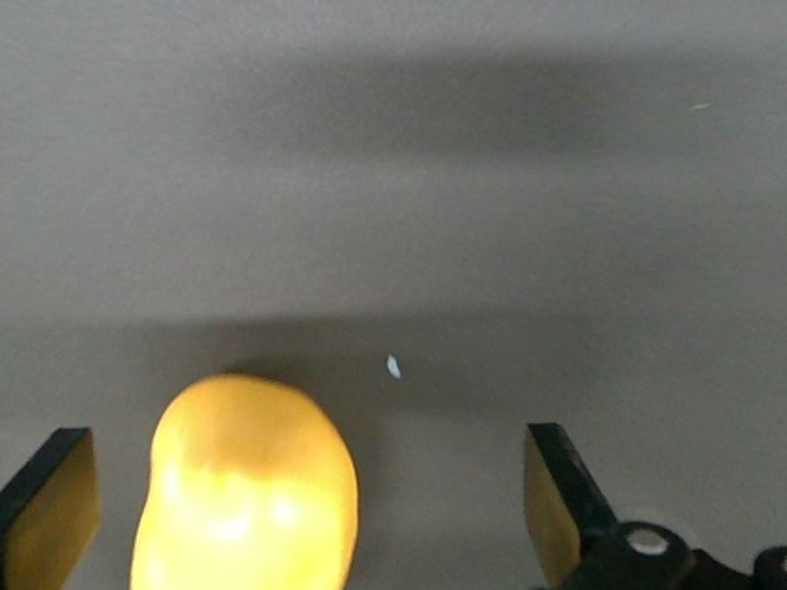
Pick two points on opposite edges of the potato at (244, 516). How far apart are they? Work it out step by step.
Real size ≈ 5.9 cm
Endpoints: (146, 500), (358, 535)
Size in pixels = √((358 − 146)² + (535 − 500)²) = 215 px
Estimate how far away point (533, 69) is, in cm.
20.7
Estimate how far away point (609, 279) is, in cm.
22.5
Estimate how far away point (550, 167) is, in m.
0.215
